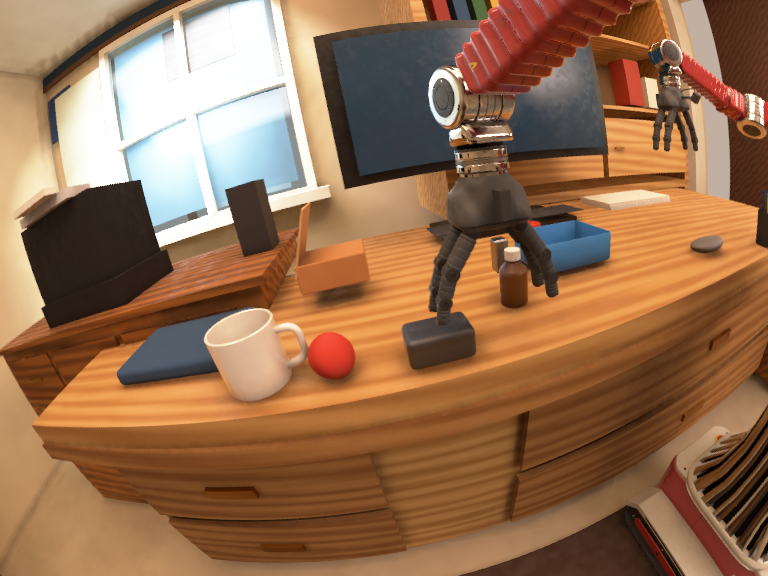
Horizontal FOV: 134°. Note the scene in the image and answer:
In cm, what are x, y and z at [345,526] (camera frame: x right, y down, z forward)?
(-8.9, 55.0, 61.3)

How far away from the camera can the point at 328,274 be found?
0.621m

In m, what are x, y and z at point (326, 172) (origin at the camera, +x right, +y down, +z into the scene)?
(-0.330, -0.664, 1.783)

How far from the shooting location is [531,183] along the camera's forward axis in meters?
1.203

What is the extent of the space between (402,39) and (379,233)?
4.156ft

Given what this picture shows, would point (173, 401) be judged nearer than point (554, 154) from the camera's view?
Yes

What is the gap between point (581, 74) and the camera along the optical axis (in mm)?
801

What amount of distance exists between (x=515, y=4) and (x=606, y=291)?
1.581 feet

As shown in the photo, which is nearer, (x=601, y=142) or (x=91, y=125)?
(x=601, y=142)

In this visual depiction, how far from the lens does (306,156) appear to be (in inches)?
65.53

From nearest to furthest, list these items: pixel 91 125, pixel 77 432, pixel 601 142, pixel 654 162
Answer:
pixel 77 432
pixel 601 142
pixel 654 162
pixel 91 125

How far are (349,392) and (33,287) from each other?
7.875ft

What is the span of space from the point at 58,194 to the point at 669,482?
184.7cm

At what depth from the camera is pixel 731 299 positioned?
0.412m

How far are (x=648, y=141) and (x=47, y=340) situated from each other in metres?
2.631

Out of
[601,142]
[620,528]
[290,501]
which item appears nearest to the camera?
[290,501]

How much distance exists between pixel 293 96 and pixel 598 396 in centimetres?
185.9

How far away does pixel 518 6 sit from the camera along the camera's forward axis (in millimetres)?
164

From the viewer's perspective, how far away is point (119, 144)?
1.445 metres

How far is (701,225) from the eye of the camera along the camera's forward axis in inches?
26.29

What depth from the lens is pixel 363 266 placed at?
0.623 meters

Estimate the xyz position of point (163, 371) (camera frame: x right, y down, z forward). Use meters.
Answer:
(-0.388, 0.147, 0.473)

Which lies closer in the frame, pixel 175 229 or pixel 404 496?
pixel 404 496
